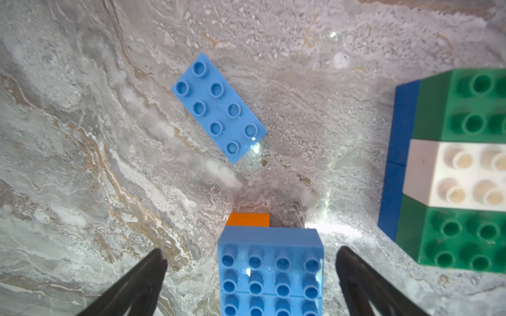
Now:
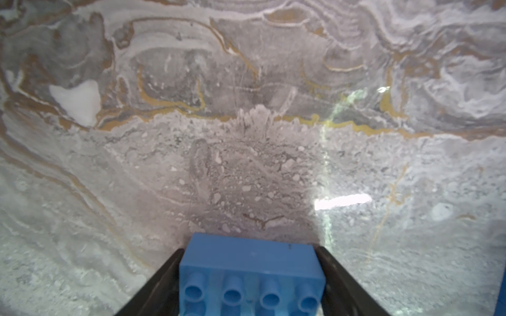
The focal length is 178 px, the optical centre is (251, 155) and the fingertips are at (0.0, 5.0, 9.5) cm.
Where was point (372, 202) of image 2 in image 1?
[291, 41]
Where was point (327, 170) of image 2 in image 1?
[263, 8]
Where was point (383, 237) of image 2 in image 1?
[297, 74]
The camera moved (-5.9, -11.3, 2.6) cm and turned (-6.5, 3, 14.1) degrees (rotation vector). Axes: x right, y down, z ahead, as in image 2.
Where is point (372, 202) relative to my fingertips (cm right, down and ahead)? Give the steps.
In image 1: (291, 41)
Lens distortion: small
Without the rotation = (291, 41) rotated by (6.5, -3, -14.1) degrees = (251, 5)
Disparity in y = 5 - 202 = -197 px
Pixels from centre = 5 - 155 = -150 px
Depth = (focal length * move down - pixels from centre * move ahead) / disparity = (178 * (-11.3) - (-150) * 2.6) / (-197) = (-2011.4 - (-390)) / (-197) = -1621.4 / (-197) = 8.2 cm
Right of the camera: about 5.6 cm
Down from the camera: about 2.0 cm
Offset = (right, down, depth) - fingertips = (5.6, 2.0, 8.2) - (0.0, 5.0, 9.5) = (5.6, -3.0, -1.3) cm
Is that point where the fingertips would close? no
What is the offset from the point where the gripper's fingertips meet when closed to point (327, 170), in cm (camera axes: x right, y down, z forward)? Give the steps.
In image 1: (263, 8)
Lens distortion: small
Without the rotation = (263, 8) rotated by (6.5, -3, -14.1) degrees = (212, -27)
Disparity in y = -27 - 170 = -197 px
Pixels from centre = -27 - 155 = -182 px
Depth = (focal length * move down - pixels from centre * move ahead) / disparity = (178 * (-11.3) - (-182) * 2.6) / (-197) = (-2011.4 - (-473.2)) / (-197) = -1538.2 / (-197) = 7.8 cm
Right of the camera = (x - centre x) * depth / focal length = (327 - 251) * 7.8 / 178 = 3.3 cm
Down from the camera = (y - centre y) * depth / focal length = (170 - 155) * 7.8 / 178 = 0.7 cm
Offset = (right, down, depth) - fingertips = (3.3, 0.7, 7.8) - (0.0, 5.0, 9.5) = (3.3, -4.3, -1.7) cm
Is that point where the fingertips would close? no
